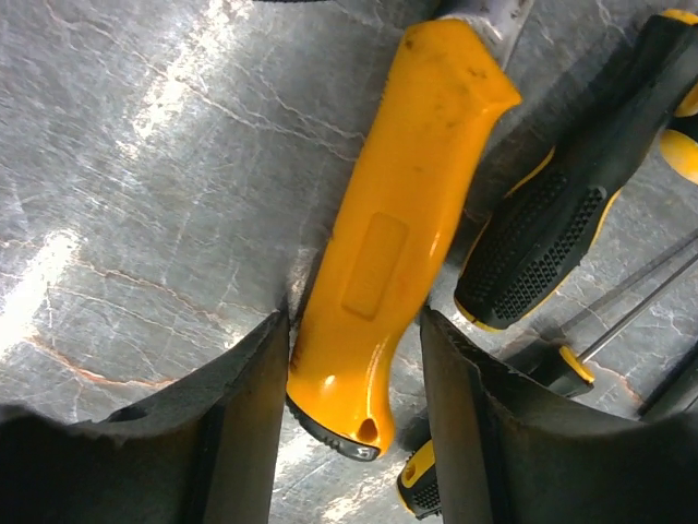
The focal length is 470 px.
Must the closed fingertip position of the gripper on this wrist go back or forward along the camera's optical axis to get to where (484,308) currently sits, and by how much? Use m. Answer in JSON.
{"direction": "back", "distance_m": 0.024}

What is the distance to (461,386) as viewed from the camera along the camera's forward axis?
0.089m

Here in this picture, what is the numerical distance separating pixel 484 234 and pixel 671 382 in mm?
112

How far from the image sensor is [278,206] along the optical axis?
13.0 centimetres

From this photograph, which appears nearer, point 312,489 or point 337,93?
point 337,93

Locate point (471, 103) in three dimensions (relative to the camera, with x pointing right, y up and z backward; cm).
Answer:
(2.6, 3.4, -10.0)

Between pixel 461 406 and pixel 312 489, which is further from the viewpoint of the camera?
pixel 312 489

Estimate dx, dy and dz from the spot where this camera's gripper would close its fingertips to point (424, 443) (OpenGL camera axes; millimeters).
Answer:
(28, -53, -38)

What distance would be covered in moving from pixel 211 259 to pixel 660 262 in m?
0.138

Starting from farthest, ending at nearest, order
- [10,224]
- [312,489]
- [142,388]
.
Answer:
[312,489] > [142,388] > [10,224]

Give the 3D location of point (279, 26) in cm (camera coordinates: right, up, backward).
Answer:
(-1.6, 5.3, -10.6)

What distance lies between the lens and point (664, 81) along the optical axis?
0.100 m

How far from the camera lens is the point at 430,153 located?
4.19 inches

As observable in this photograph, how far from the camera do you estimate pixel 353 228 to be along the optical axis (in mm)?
120

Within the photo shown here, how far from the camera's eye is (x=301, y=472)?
19.4cm

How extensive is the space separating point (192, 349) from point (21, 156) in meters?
0.073

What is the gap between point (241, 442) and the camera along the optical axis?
8.4cm

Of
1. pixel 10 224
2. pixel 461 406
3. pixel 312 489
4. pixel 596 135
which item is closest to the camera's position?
pixel 461 406

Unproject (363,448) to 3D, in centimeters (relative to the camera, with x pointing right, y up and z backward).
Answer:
(0.4, -5.5, -14.0)

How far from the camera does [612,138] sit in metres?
0.106

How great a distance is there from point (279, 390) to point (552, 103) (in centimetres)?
10.1

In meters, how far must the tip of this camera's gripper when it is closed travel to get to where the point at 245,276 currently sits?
0.037

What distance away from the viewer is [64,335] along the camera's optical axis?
151 mm

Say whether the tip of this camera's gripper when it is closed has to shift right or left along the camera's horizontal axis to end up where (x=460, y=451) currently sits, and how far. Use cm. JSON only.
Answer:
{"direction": "right", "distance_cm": 1.9}

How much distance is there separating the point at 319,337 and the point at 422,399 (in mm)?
62

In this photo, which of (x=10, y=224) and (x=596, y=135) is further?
(x=10, y=224)

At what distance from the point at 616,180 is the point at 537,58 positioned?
0.035m
